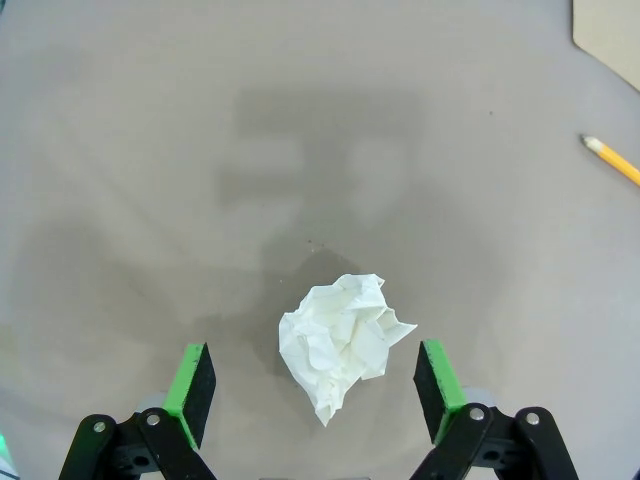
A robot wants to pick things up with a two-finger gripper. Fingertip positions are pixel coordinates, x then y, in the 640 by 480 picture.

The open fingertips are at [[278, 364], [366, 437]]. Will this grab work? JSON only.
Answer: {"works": false, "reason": "slips"}

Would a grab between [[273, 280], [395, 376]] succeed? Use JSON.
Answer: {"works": true}

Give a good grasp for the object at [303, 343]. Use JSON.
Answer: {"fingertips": [[262, 351], [433, 309]]}

